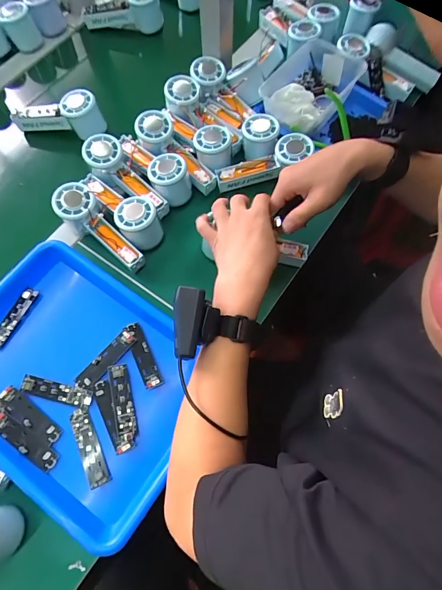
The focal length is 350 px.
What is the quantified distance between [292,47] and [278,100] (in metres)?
0.100

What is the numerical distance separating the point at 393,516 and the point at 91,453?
0.357 m

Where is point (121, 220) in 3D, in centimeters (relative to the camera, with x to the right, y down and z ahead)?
(-13.8, -10.3, 48.9)

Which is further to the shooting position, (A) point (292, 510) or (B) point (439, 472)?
(A) point (292, 510)

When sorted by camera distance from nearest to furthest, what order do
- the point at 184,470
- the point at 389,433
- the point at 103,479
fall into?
1. the point at 389,433
2. the point at 184,470
3. the point at 103,479

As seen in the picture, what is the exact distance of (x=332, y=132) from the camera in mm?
601

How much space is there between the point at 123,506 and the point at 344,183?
45.7cm

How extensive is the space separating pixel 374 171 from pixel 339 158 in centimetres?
6.2

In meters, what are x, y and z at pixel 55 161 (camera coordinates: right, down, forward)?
(-0.317, -0.256, 0.677)

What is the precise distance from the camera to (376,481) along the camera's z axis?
204mm

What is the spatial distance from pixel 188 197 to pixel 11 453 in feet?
1.357

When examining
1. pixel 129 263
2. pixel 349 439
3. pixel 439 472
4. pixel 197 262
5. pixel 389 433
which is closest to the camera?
pixel 439 472

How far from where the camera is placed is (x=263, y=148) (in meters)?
0.538

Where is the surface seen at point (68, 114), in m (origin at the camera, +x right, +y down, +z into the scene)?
(-0.248, -0.295, 0.576)

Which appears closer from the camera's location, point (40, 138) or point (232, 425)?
point (232, 425)

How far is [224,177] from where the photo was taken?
1.787 ft

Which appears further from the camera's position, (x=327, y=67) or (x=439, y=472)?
(x=327, y=67)

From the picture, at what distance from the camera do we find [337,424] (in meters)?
0.280

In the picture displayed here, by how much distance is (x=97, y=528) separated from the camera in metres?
0.389

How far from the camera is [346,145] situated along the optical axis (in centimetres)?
41.8

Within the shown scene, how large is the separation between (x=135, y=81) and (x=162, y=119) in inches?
16.08

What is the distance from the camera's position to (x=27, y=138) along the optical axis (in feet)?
2.084

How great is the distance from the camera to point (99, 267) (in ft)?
1.642
